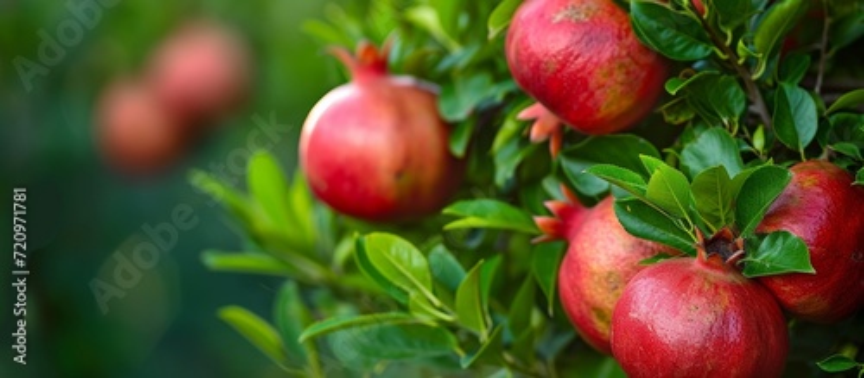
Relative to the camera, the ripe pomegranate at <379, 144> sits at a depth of 110.2 centimeters.
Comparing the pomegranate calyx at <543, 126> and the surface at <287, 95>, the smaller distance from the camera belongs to the pomegranate calyx at <543, 126>.
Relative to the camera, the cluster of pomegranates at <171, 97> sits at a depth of 184.2 centimeters.
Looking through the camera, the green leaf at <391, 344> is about 104.2 centimeters away.
